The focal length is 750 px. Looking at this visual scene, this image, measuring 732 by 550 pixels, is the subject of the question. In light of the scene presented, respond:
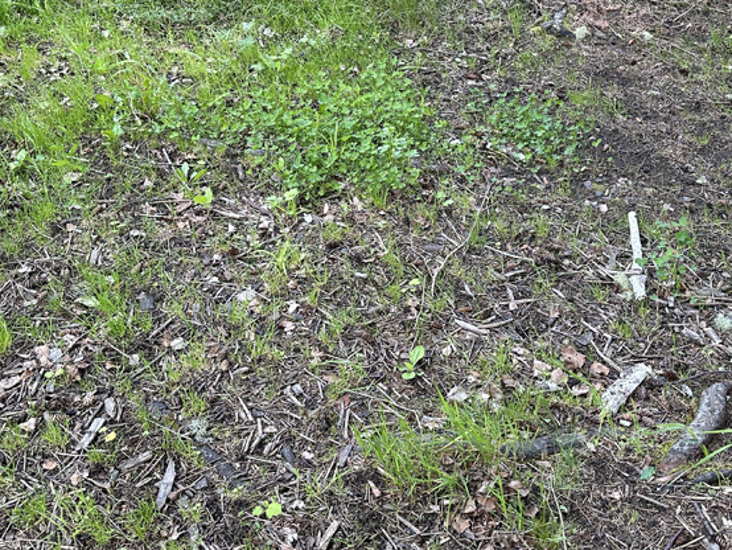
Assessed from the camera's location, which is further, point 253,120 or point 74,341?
point 253,120

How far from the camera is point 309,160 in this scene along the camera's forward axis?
409cm

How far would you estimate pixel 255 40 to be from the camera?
190 inches

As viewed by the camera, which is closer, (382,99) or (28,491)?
(28,491)

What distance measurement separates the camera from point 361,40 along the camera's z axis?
4.82 metres

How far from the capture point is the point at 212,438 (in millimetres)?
3072

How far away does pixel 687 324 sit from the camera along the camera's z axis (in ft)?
10.7

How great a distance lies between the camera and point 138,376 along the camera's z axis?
3324 mm

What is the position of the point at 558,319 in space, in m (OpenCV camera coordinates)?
(0.87, 0.20, 3.33)

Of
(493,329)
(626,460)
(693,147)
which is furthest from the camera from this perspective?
(693,147)

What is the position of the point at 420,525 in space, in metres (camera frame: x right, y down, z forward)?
(0.20, 0.89, 2.71)

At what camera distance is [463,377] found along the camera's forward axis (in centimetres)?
315

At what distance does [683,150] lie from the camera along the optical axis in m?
4.08

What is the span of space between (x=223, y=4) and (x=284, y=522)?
386 centimetres

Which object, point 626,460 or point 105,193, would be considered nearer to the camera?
point 626,460

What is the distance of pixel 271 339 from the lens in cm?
339

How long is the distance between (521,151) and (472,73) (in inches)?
31.0

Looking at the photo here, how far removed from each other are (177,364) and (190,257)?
2.15ft

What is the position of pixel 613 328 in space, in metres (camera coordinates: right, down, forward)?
(1.10, 0.24, 3.27)

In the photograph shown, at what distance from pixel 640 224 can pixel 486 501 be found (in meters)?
1.74

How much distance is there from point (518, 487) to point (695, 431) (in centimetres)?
72

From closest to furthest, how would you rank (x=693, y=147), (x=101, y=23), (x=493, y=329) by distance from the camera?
1. (x=493, y=329)
2. (x=693, y=147)
3. (x=101, y=23)

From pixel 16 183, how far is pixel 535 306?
284 cm
